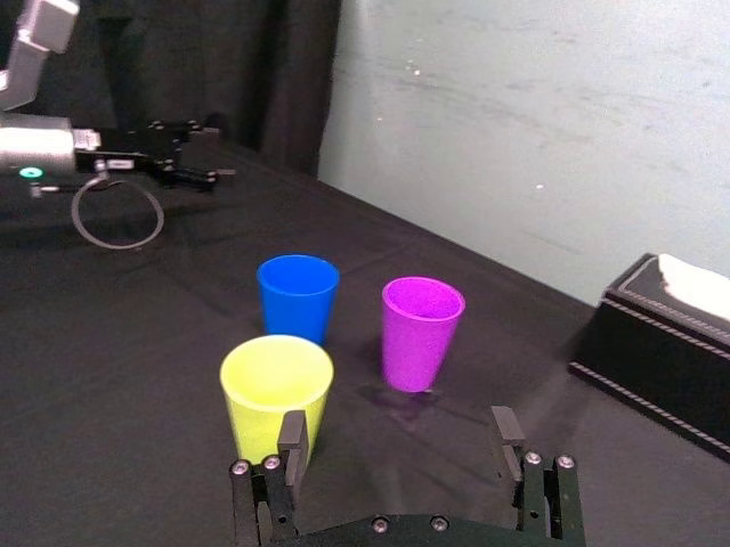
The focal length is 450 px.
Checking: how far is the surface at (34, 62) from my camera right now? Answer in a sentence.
It's 35.5cm away.
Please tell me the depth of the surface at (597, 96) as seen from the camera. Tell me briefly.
Approximately 70.1cm.
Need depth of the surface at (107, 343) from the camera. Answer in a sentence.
The surface at (107, 343) sits about 38.1cm away.
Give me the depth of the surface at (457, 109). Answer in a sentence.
It's about 87.3cm away.
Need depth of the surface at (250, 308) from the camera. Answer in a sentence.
Its depth is about 45.2cm.
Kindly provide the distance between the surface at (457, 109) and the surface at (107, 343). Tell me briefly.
Around 74.1cm, point to point.
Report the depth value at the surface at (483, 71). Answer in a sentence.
It's 81.8cm away.
